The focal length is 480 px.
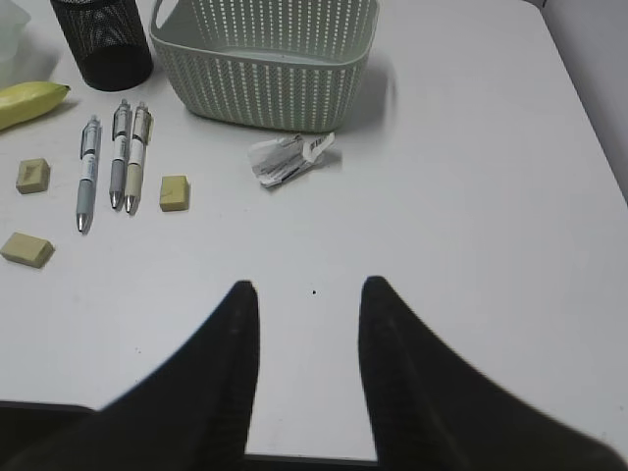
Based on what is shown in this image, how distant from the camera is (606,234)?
40.7 cm

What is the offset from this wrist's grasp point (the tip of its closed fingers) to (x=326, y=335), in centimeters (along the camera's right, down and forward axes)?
(0.9, 6.0, 22.7)

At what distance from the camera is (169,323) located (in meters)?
0.352

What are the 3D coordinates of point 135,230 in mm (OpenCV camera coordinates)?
(-150, 11, 402)

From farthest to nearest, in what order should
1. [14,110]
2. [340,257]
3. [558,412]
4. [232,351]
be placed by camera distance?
[14,110]
[340,257]
[558,412]
[232,351]

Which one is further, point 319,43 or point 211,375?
point 319,43

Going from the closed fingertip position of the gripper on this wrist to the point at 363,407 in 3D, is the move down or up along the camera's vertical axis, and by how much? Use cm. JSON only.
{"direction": "down", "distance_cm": 10.0}

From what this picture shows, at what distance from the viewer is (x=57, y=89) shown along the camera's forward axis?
475 millimetres

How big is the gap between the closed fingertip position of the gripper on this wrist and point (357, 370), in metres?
0.228

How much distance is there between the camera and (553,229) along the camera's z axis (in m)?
0.409

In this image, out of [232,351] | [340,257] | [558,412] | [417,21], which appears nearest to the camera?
[232,351]

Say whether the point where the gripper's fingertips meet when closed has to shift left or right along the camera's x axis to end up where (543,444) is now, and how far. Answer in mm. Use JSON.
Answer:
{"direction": "right", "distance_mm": 28}

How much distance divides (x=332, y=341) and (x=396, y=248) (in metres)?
0.097

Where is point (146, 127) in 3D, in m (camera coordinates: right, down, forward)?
(-0.167, -0.089, 0.477)

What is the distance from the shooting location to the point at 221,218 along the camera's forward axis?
41.1cm

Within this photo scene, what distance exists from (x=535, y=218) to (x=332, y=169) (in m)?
0.182

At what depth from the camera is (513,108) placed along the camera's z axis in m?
0.503

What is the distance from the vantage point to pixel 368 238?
0.399 meters

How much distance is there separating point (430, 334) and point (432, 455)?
0.105ft

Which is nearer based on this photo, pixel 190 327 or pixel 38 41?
pixel 190 327

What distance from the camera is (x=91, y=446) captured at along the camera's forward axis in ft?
0.191

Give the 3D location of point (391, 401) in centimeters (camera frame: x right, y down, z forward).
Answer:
(1.4, 3.4, 8.8)

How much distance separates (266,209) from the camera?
16.42 inches

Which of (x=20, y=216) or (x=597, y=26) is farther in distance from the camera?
(x=597, y=26)

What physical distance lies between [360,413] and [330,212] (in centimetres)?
16.7

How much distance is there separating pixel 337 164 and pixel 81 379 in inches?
10.59

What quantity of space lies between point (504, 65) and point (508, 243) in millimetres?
250
